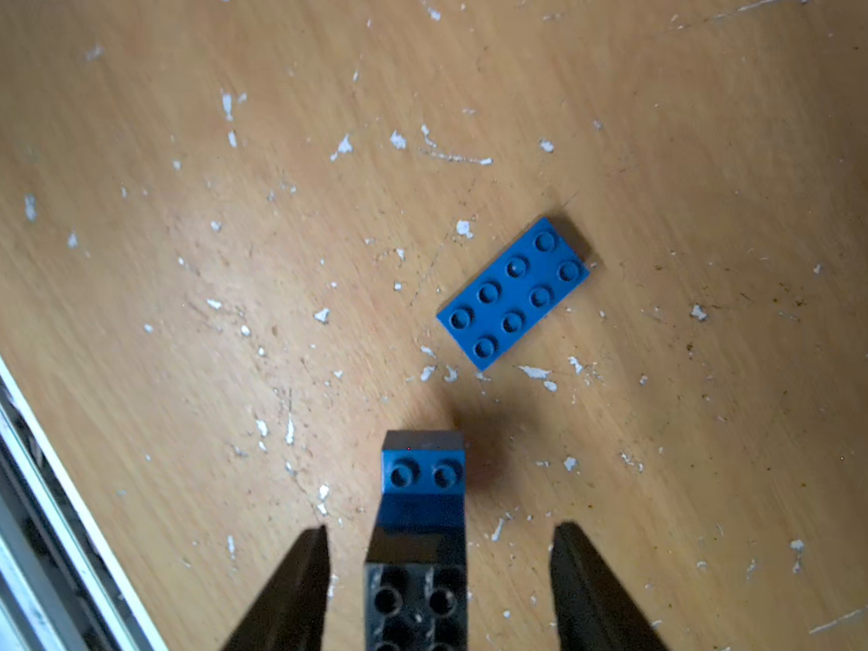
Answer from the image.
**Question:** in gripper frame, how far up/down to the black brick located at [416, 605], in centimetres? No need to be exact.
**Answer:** down 6

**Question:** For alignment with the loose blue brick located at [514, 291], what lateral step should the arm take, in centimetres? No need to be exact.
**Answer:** right 4

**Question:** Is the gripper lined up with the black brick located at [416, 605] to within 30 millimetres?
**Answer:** no

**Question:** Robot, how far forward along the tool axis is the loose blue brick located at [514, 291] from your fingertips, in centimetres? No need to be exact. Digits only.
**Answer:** 13

